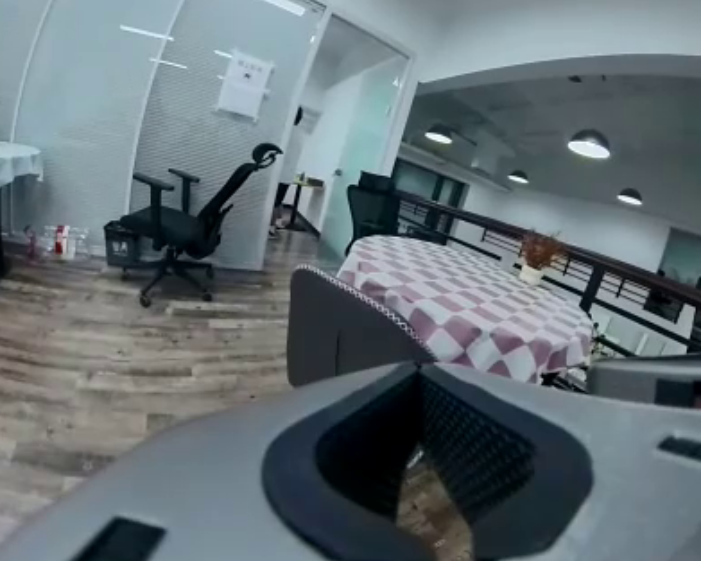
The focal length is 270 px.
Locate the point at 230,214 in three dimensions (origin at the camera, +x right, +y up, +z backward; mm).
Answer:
(-988, 508, -2160)

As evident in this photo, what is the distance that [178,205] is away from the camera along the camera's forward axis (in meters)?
1.94

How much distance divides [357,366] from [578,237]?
7.09 meters

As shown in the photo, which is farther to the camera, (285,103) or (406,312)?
(285,103)

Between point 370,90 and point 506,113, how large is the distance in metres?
3.61

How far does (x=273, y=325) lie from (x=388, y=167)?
1.79m

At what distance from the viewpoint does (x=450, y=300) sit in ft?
2.38

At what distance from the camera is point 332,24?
74.33 inches

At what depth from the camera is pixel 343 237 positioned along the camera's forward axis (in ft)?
9.96

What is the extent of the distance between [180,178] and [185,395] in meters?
1.54

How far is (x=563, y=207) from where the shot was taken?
5222 millimetres

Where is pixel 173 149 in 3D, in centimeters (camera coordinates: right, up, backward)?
(-135.0, 88.8, -176.5)

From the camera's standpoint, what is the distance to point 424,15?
6.229 feet

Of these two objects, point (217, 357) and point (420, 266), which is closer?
point (420, 266)

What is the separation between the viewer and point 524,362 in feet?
1.90

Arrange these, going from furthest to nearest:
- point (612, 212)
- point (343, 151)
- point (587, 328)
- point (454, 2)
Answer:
point (612, 212) > point (343, 151) > point (454, 2) > point (587, 328)

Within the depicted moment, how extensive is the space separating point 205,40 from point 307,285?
2202mm

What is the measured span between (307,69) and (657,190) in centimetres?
681.6

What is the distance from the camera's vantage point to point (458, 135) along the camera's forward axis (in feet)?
15.85

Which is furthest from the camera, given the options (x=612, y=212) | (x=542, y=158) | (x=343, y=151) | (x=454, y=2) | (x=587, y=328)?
(x=542, y=158)

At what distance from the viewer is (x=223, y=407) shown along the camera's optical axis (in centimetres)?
111.2

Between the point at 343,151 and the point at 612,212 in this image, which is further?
the point at 612,212

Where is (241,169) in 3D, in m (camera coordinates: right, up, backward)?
(-0.646, 0.609, -1.474)
